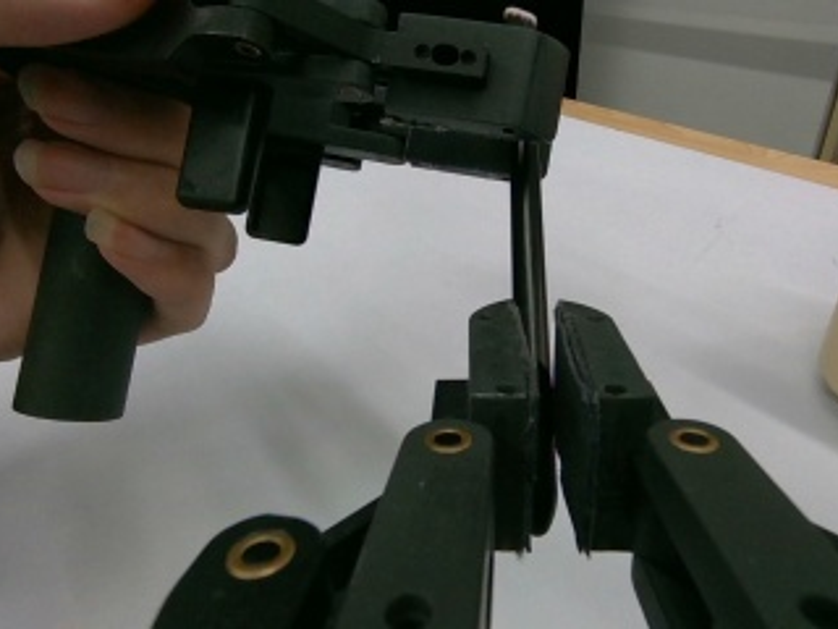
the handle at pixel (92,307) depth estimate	14.7 cm.
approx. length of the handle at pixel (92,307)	4.3 cm.
